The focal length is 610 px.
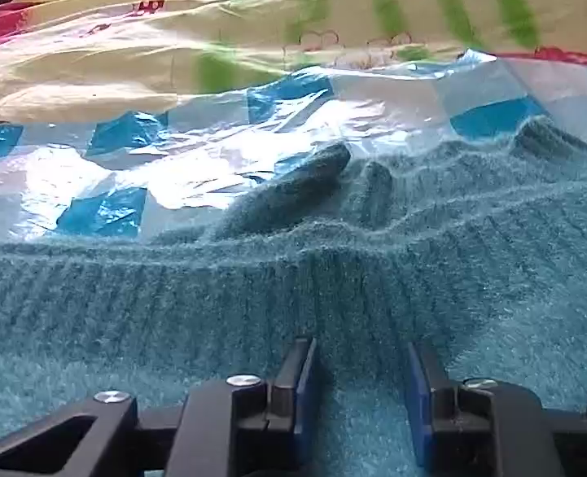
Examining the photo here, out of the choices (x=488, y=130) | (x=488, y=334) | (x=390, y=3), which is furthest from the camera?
(x=390, y=3)

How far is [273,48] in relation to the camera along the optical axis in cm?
49.9

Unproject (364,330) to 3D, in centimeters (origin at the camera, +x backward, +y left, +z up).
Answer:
(-15.9, -1.8, -2.4)

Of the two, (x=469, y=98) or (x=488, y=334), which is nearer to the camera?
(x=488, y=334)

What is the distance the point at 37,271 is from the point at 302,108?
0.699 ft

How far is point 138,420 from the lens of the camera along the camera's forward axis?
96mm

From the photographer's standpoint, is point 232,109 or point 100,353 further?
point 232,109

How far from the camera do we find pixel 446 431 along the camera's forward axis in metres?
0.098

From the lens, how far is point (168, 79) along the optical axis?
17.86 inches

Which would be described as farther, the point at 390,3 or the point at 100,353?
the point at 390,3

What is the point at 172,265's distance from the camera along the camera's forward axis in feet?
0.594

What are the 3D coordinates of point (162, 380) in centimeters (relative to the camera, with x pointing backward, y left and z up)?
(-15.5, 3.5, -3.7)

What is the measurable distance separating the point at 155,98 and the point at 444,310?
0.310 metres

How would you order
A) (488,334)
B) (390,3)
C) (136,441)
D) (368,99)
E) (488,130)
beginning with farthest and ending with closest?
(390,3)
(368,99)
(488,130)
(488,334)
(136,441)

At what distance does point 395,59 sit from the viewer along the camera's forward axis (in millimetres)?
432

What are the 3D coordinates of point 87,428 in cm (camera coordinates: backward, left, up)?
(-9.0, 3.3, -3.0)

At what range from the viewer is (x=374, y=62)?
17.04 inches

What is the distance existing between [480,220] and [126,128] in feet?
0.893

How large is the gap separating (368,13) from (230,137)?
21.3 centimetres

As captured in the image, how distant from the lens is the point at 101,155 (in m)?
0.359

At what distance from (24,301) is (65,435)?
10.3 centimetres

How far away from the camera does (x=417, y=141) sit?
0.295 meters

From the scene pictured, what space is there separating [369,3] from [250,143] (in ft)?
0.760
